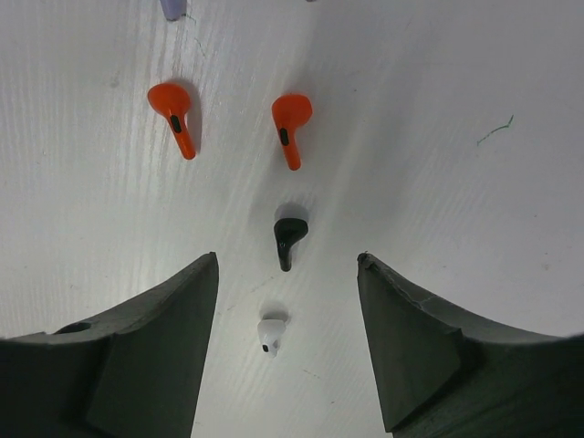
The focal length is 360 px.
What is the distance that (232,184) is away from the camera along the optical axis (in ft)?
0.551

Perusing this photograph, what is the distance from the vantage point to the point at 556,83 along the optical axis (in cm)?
14.0

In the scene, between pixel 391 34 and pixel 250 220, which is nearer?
pixel 391 34

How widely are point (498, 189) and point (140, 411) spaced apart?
0.165 meters

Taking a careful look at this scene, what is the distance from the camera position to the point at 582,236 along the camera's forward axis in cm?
17.5

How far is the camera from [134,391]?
70 millimetres

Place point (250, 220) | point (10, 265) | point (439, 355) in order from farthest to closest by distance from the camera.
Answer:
1. point (10, 265)
2. point (250, 220)
3. point (439, 355)

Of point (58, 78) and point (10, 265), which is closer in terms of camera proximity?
point (58, 78)

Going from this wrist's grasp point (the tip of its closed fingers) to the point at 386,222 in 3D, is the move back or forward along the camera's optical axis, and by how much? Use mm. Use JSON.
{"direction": "forward", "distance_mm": 25}

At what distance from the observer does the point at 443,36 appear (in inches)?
5.27

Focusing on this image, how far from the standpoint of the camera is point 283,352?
225 millimetres

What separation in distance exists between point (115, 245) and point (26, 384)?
0.154 m

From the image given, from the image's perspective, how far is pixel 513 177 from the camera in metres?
0.161

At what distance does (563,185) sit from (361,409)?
19.0 centimetres

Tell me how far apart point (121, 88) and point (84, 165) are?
4.3cm

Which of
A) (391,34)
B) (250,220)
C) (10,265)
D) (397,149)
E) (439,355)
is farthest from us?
(10,265)

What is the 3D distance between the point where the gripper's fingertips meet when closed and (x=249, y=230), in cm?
3.8

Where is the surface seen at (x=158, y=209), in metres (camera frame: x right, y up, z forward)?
(-0.066, 0.005, 0.176)

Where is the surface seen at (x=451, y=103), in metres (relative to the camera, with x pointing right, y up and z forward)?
(0.066, 0.048, 0.146)

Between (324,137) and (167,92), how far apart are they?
6.7cm

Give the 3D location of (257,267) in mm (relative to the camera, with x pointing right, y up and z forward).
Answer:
(-18, -26, 192)

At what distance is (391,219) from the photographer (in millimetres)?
174

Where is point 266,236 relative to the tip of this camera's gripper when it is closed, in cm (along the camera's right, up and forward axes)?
(-1.1, 0.8, 3.2)

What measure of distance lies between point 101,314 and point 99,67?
4.26 inches

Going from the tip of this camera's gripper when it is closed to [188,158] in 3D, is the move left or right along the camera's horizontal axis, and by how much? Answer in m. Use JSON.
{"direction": "left", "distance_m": 0.044}

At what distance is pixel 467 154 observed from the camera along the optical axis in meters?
0.156

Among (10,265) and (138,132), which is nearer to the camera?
(138,132)
